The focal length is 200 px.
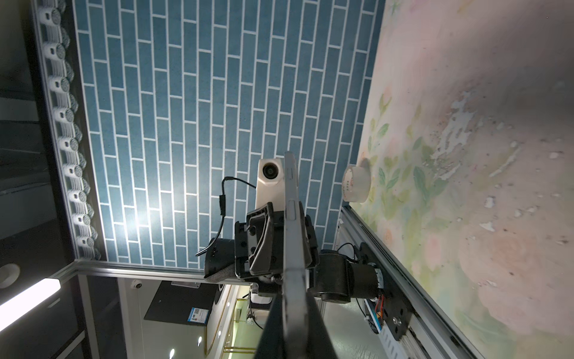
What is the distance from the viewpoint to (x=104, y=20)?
54.2 centimetres

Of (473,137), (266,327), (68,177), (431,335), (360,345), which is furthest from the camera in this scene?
(68,177)

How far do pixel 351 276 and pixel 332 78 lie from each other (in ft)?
1.68

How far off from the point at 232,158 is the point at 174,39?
1.110 feet

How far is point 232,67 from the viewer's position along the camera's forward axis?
586 mm

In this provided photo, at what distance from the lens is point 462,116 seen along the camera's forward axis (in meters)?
0.27

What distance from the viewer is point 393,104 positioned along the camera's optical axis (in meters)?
0.44

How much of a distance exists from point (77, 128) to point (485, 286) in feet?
3.20

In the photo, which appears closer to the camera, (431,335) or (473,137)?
(473,137)

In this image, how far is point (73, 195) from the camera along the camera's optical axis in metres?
0.66

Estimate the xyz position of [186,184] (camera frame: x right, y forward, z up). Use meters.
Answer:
(-0.345, 0.662, 0.010)

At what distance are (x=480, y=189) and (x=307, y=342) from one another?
0.28m

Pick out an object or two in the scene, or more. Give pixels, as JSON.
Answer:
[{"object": "phone", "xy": [291, 217]}]

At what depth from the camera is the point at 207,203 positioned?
681 mm

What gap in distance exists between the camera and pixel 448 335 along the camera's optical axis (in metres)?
0.26

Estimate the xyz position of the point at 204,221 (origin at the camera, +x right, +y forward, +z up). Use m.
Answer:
(-0.303, 0.697, -0.109)

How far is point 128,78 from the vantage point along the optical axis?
579 mm

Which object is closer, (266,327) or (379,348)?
(266,327)
